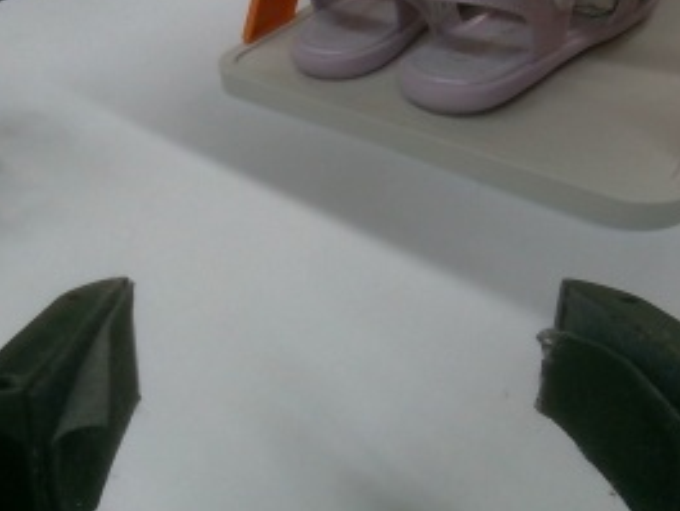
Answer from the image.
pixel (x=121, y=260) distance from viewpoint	21.7 cm
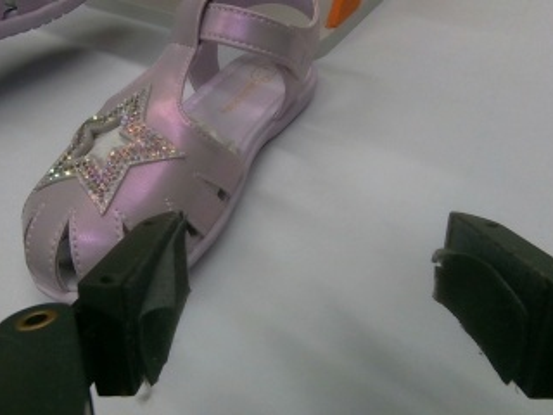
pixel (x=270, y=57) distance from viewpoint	15.4 cm
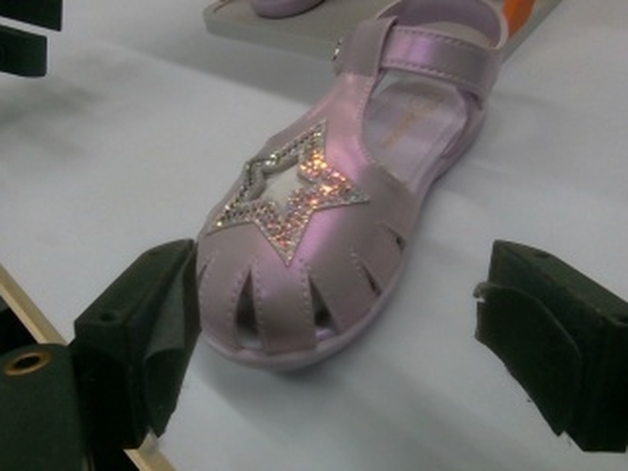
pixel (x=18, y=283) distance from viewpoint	18.7 cm
